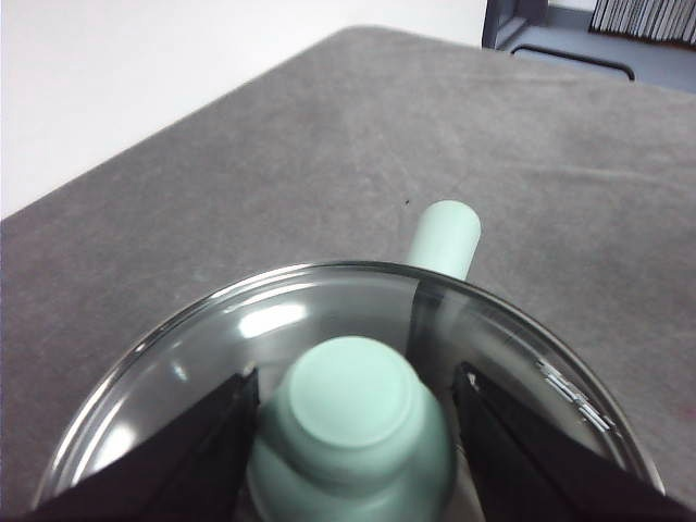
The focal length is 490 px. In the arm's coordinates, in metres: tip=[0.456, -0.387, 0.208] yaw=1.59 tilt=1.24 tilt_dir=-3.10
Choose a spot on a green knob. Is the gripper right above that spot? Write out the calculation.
Green knob: pixel (352, 425)
Spot straight below the gripper: (360, 380)
Gap right in the picture ~ 0.000 m
Gap up in the picture ~ -0.020 m
Picture right, in the arm's axes = (cos(yaw), sin(yaw)) = (cos(1.59), sin(1.59)) = (-0.019, 1.000)
Picture up, in the arm's axes = (-sin(yaw), cos(yaw)) = (-1.000, -0.019)
Move = gap right * picture right + gap up * picture up = 0.000 * (-0.019, 1.000) + (-0.020) * (-1.000, -0.019) = (0.020, 0.000) m
New position = tip + move = (0.456, -0.387) + (0.020, 0.000) = (0.476, -0.387) m
Distance to move = sqrt(0.020**2 + 0.000**2) = 0.02000 m
Lined up (within 0.02 m)? 0.02000 >= 0.02, so no
